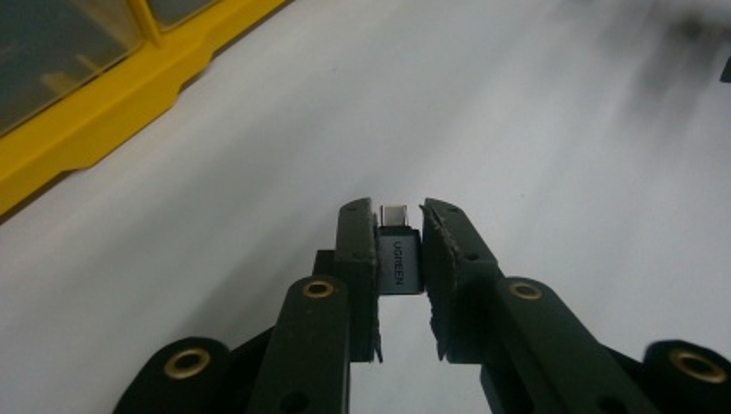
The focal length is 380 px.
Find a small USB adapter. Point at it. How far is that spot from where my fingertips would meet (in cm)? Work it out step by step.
Where the fingertips would meet: pixel (397, 232), depth ≈ 11.4 cm
Small USB adapter: pixel (399, 240), depth ≈ 9.6 cm
Ahead = object depth − fingertip depth = 9.6 − 11.4 = -1.8 cm
Right of the fingertips ≈ -0.1 cm
Down from the fingertips ≈ 0.1 cm
Straight-line distance = √(ahead² + right² + down²) = √((-1.8)² + (-0.1)² + 0.1²) = 1.8 cm
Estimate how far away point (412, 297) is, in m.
0.17
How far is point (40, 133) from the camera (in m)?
0.15
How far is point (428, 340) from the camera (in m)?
0.17
